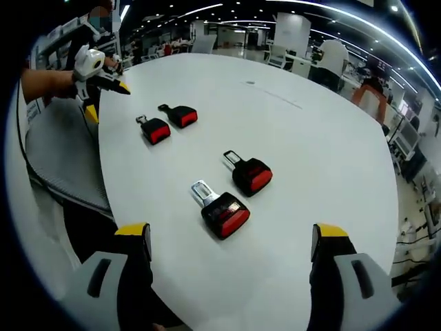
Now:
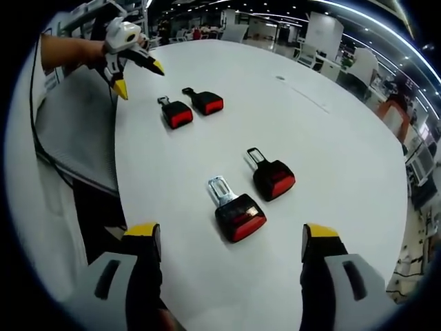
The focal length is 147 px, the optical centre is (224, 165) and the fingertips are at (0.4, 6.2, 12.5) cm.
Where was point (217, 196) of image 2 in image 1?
[201, 198]
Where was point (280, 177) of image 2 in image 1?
[256, 172]
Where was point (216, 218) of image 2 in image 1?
[203, 218]
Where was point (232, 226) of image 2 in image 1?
[218, 223]
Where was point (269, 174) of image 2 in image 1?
[246, 172]
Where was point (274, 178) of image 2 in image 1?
[251, 174]
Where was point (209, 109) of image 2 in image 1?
[185, 122]
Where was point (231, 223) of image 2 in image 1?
[217, 221]
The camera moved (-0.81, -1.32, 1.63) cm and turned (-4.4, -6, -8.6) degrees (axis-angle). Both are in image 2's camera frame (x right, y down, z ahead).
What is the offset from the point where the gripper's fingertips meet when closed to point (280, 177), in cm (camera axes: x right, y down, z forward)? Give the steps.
In image 1: (256, 172)
Lens distortion: small
With the camera's turn undone = (256, 172) rotated by (4.4, 6, 8.6) degrees = (272, 167)
Disparity in y = 167 − 177 = -10 px
Pixels from centre = 167 − 165 = 2 px
Depth = (focal length × move down − pixels from centre × move ahead) ÷ disparity = (147 × (-1.32) − 2 × 1.63) ÷ (-10) = (-194.04 − 3.26) ÷ (-10) = -197.3 ÷ (-10) = 19.7 cm
Right of the camera ≈ 7.9 cm
Down from the camera ≈ 1.7 cm
Offset = (right, down, depth) − fingertips = (7.9, 1.7, 19.7) − (0.4, 6.2, 12.5) = (7.5, -4.5, 7.2) cm
Would the fingertips close on that exact spot? no
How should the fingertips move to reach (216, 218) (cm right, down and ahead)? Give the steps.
In image 1: (203, 218)
Lens distortion: small
With the camera's turn undone = (203, 218) rotated by (4.4, 6, 8.6) degrees = (212, 203)
Disparity in y = 203 − 218 = -15 px
Pixels from centre = 203 − 165 = 38 px
Depth = (focal length × move down − pixels from centre × move ahead) ÷ disparity = (147 × (-1.32) − 38 × 1.63) ÷ (-15) = (-194.04 − 61.94) ÷ (-15) = -255.98 ÷ (-15) = 17.1 cm
Right of the camera ≈ -0.9 cm
Down from the camera ≈ 6.4 cm
Offset = (right, down, depth) − fingertips = (-0.9, 6.4, 17.1) − (0.4, 6.2, 12.5) = (-1.3, 0.2, 4.6) cm
Would the fingertips close on that exact spot? no
